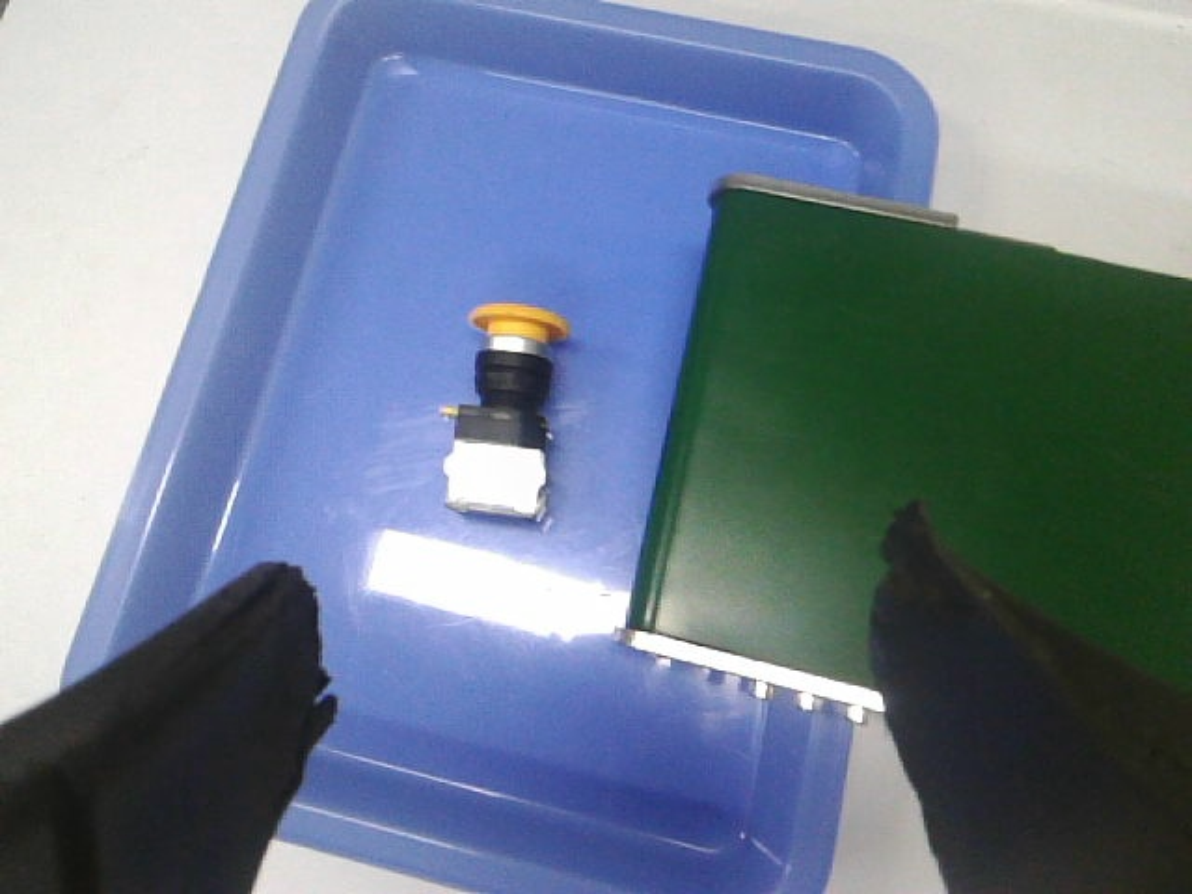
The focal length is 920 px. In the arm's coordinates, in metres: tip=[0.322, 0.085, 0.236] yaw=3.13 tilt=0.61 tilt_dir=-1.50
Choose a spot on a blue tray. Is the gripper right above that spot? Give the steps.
Blue tray: at (457, 157)
Going straight down, the gripper lands at: (612, 654)
Offset right in the image ≈ -0.069 m
Offset up in the image ≈ 0.198 m
Image right, in the arm's axes = (cos(yaw), sin(yaw)) = (cos(3.13), sin(3.13)) = (-1.000, 0.012)
Image up, in the arm's axes = (-sin(yaw), cos(yaw)) = (-0.012, -1.000)
Move = offset right × image right + offset up × image up = -0.069 × (-1.000, 0.012) + 0.198 × (-0.012, -1.000) = (0.067, -0.199) m
New position = tip + move = (0.322, 0.085) + (0.067, -0.199) = (0.389, -0.114) m
Distance to move = √(0.067² + (-0.199)²) = 0.210 m
Lined up (within 0.02 m)? 0.210 ≥ 0.02, so no
